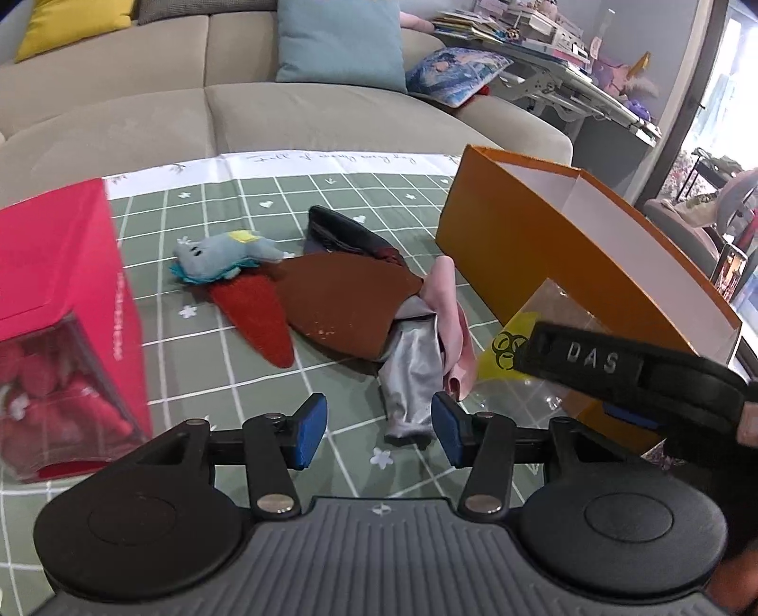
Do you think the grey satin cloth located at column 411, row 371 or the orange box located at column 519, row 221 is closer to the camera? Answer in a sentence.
In the depth comparison of the grey satin cloth located at column 411, row 371 and the orange box located at column 519, row 221, the closer one is the grey satin cloth.
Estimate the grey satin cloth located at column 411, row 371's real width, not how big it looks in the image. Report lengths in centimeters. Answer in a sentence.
The grey satin cloth located at column 411, row 371 is roughly 3.8 centimeters across.
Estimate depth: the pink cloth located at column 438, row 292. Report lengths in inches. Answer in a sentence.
From the lens, the pink cloth located at column 438, row 292 is about 9.0 inches away.
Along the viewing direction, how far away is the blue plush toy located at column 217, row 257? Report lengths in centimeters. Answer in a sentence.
The z-distance from the camera to the blue plush toy located at column 217, row 257 is 24.4 centimeters.
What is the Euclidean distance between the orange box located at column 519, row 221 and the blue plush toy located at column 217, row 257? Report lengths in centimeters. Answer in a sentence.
The distance from the orange box located at column 519, row 221 to the blue plush toy located at column 217, row 257 is 23.8 centimeters.
